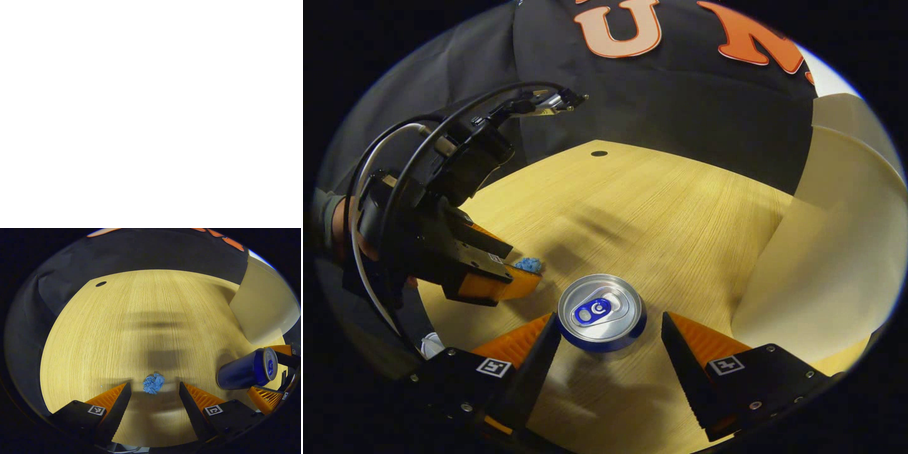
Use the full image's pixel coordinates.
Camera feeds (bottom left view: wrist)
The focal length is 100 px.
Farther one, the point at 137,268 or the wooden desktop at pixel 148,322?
The point at 137,268
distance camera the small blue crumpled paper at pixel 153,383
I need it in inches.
6.0 inches
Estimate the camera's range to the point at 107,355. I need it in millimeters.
190 millimeters
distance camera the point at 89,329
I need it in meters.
0.227 meters
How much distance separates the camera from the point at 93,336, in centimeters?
21.5 centimeters
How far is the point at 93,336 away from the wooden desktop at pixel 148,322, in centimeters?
13.8 centimeters
